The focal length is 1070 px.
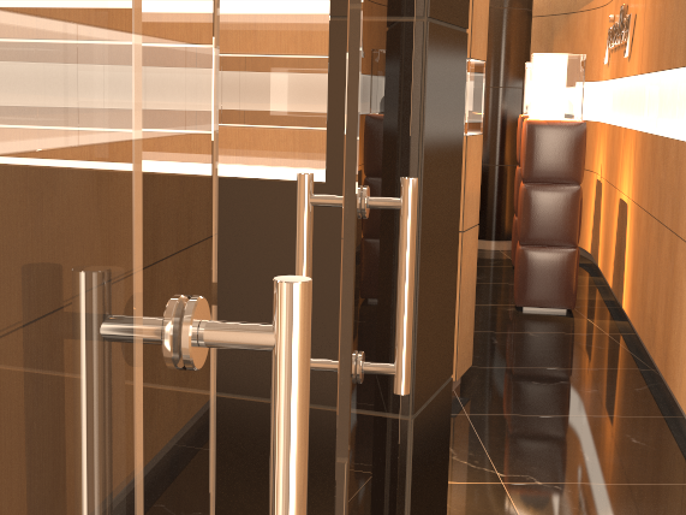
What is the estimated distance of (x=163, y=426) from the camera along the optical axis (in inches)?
24.9

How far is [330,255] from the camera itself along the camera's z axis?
2.40m

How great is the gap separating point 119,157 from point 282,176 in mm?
1890

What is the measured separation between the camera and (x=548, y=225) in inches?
324

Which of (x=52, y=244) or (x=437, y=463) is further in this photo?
(x=437, y=463)

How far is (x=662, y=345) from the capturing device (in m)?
6.16

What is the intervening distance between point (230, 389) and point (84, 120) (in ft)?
6.83

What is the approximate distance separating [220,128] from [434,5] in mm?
560

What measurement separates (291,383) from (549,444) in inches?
184

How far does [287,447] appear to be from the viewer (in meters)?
0.67

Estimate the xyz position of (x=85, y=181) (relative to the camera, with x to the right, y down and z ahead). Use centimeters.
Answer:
(-12, -4, 49)

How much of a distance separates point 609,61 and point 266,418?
826cm

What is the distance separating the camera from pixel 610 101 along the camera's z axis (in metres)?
9.76

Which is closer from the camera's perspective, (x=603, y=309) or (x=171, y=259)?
(x=171, y=259)

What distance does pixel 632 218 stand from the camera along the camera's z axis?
7.78 meters

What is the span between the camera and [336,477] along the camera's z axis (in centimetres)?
153

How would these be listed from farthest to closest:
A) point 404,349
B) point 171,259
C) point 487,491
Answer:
point 487,491 > point 404,349 > point 171,259

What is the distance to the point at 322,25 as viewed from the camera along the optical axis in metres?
2.34

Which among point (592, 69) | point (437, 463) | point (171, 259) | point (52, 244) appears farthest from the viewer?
point (592, 69)

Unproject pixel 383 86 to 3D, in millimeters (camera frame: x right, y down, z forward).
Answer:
(66, -278, 1728)

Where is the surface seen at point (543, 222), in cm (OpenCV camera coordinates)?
(155, -27, 823)

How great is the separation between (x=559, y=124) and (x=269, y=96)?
237 inches

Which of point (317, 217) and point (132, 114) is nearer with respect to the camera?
point (132, 114)
